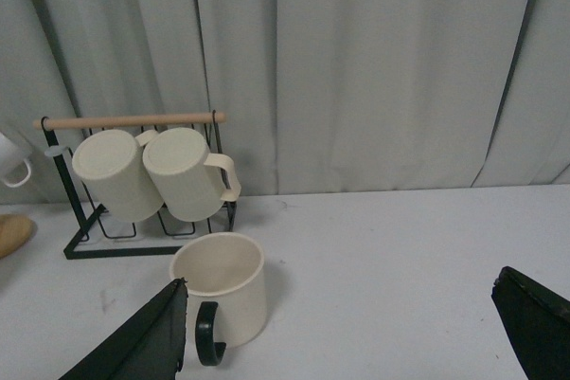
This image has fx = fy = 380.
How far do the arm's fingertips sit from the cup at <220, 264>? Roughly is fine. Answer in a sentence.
The cup at <220, 264> is 36cm away.
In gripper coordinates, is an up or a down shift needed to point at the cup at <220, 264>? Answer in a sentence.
Shift down.
